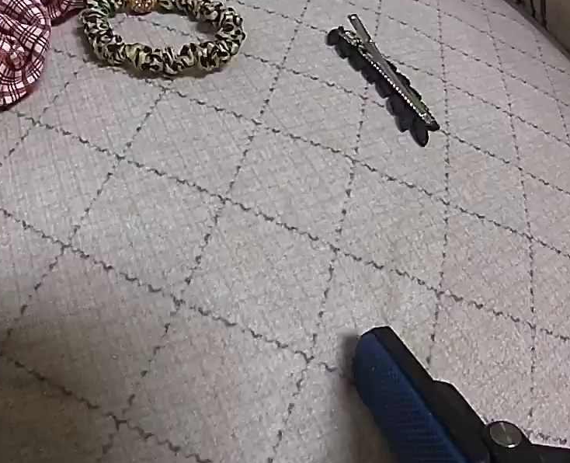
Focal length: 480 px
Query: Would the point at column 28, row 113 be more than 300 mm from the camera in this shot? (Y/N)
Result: N.
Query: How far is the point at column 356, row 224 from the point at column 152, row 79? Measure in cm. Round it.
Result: 9 cm.
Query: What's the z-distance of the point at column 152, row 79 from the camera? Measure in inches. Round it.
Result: 6 in.
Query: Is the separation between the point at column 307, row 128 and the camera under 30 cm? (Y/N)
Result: Y.
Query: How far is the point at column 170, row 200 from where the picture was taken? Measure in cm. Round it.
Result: 13 cm.
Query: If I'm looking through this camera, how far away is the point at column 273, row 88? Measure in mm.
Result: 168 mm.
